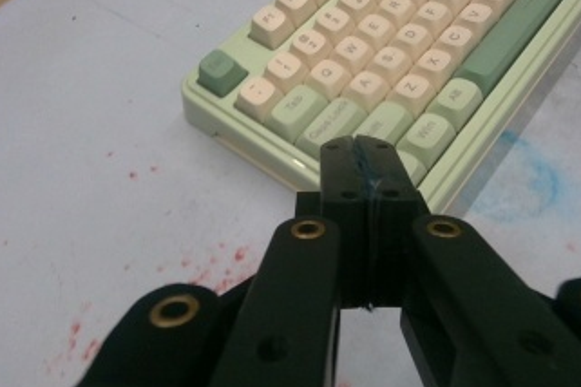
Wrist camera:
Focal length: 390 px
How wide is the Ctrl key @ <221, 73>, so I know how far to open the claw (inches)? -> I'd estimate 0.7 inches.
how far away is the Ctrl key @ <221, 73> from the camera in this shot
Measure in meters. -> Close to 0.188 meters.
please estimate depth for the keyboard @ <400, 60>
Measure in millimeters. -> Roughly 185 millimeters.
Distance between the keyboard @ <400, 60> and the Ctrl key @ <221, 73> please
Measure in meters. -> My estimate is 0.086 meters.
